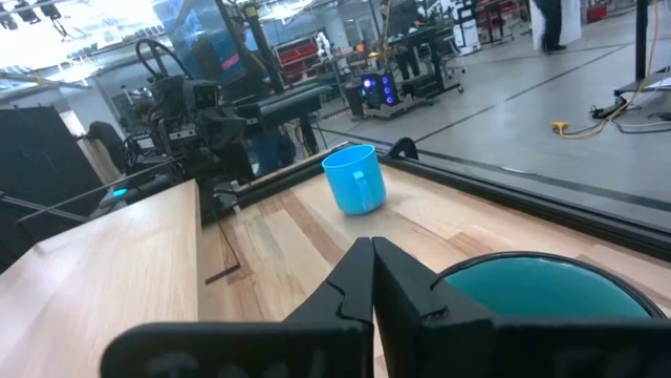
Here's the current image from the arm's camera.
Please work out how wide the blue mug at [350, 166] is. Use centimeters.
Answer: My estimate is 7.8 centimeters.
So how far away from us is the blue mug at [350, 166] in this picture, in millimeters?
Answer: That's 488 millimeters.
